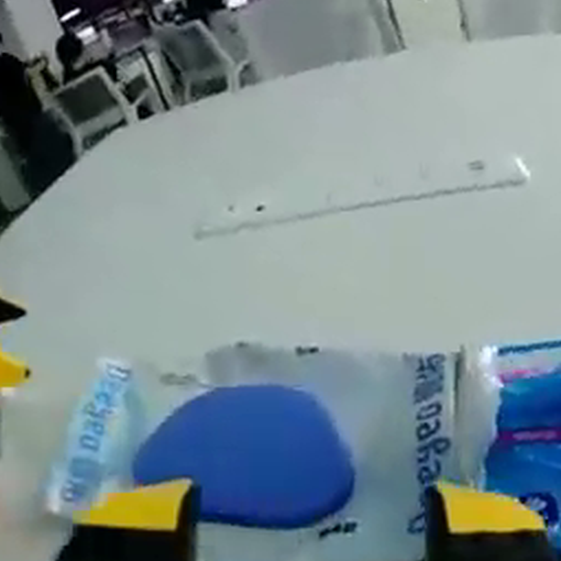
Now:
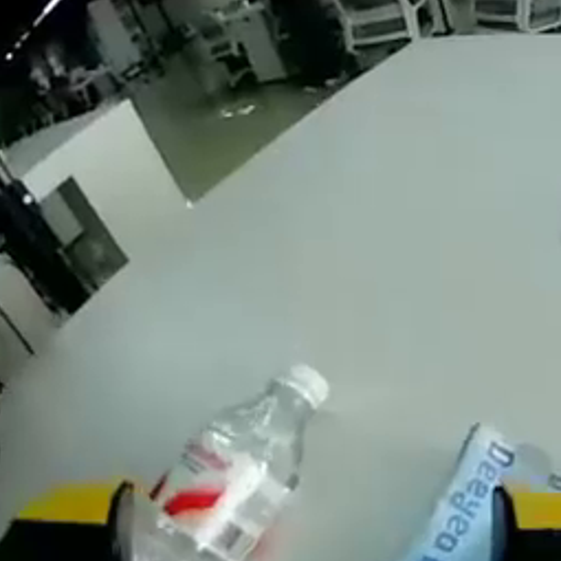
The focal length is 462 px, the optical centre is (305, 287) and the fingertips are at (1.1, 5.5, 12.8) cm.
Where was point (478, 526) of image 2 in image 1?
[116, 426]
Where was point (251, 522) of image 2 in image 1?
out of view
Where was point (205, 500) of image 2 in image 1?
out of view
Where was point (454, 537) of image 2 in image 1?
[95, 437]
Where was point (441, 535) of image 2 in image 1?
[82, 437]
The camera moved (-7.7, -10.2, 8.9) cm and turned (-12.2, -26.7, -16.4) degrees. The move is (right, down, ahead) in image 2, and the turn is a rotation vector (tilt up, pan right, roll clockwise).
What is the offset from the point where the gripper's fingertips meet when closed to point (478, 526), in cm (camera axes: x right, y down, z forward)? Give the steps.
In image 1: (116, 426)
Lens distortion: too large to triangulate
Estimated depth ~ 17.9 cm
Right of the camera ~ 7.9 cm
Down from the camera ~ 10.9 cm
From the fingertips = (right, down, depth) - fingertips = (7.9, 10.9, 17.9) - (1.1, 5.5, 12.8) = (6.8, 5.4, 5.1) cm
Is that point where the fingertips would close? no
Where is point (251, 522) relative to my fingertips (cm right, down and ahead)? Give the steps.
In image 1: out of view, so can't triangulate
Estimated depth ~ 20.6 cm
Right of the camera ~ -2.6 cm
Down from the camera ~ 11.6 cm
From the fingertips = (right, down, depth) - fingertips = (-2.6, 11.6, 20.6) - (1.1, 5.5, 12.8) = (-3.7, 6.1, 7.8) cm
Is that point where the fingertips would close? no
